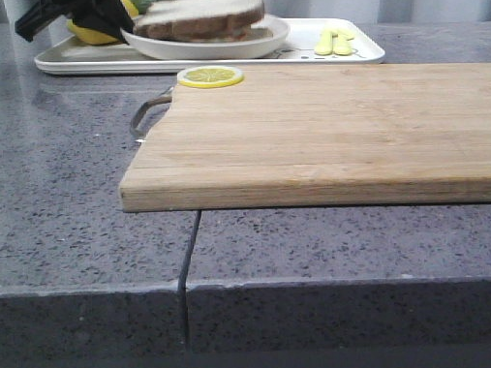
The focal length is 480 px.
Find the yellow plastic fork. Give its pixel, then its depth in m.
(322, 47), 0.563 m
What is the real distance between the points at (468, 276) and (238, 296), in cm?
10.1
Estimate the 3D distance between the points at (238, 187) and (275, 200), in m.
0.021
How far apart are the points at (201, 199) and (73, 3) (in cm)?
33.8
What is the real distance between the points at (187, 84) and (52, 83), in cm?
18.5
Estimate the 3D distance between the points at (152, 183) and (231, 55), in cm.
27.0
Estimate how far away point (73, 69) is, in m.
0.485
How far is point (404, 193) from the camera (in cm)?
25.7
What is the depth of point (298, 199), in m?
0.257
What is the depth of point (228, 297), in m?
0.208
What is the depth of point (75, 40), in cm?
59.9
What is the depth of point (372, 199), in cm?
25.7
